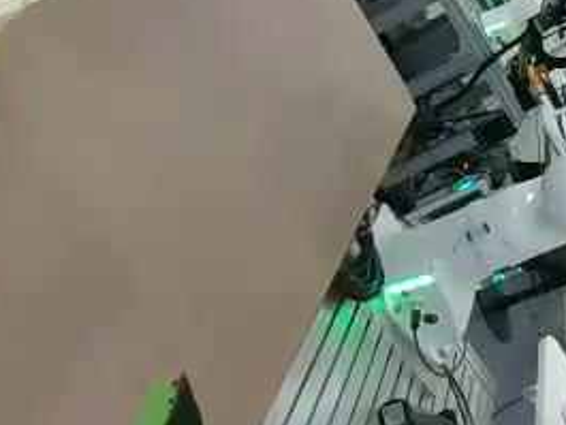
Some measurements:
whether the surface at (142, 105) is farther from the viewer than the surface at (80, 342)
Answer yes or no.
yes
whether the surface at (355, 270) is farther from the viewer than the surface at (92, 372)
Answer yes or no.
yes
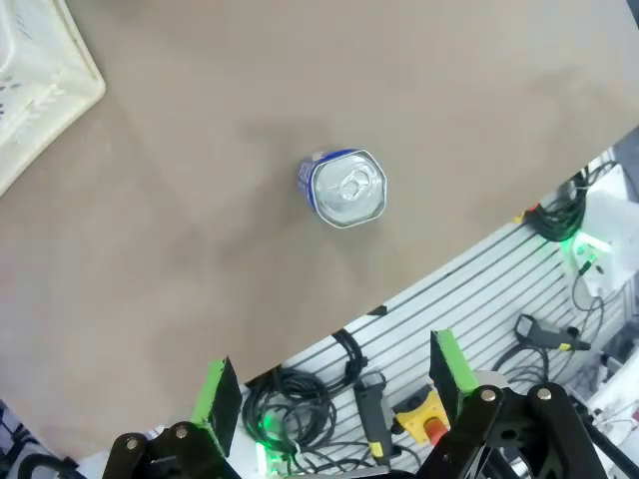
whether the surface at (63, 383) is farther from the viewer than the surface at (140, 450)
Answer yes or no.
yes
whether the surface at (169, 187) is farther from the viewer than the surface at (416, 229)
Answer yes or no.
no
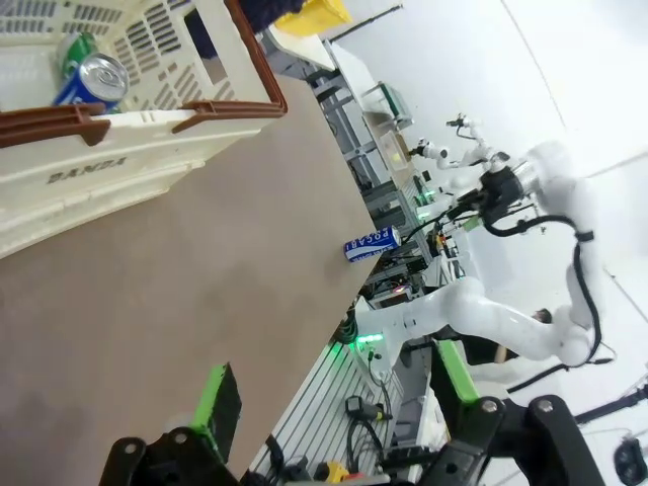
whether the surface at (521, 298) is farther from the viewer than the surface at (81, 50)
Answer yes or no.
yes
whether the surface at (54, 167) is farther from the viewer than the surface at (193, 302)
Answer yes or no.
no
